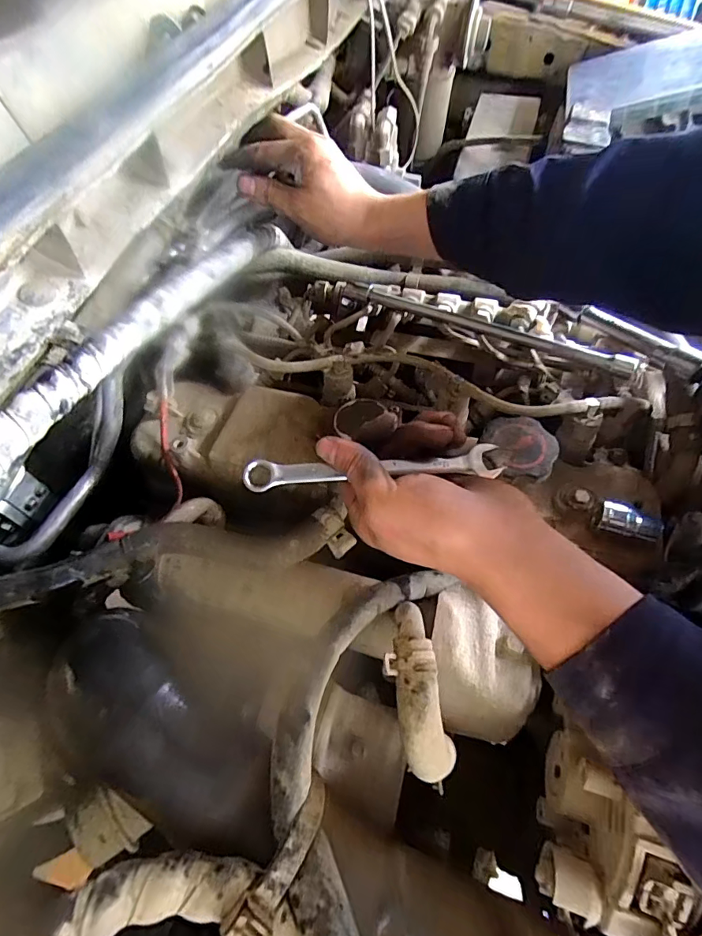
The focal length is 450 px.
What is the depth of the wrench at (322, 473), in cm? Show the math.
Opposite edges: (241, 477), (503, 460)
Real size across the view: about 16.2 cm
Apparent size = sqrt((503 - 241)^2 + (477 - 460)^2) = 263 px
Distance = focal length * real size / apparent size = 450 * 16.2 / 263 = 27.7 cm
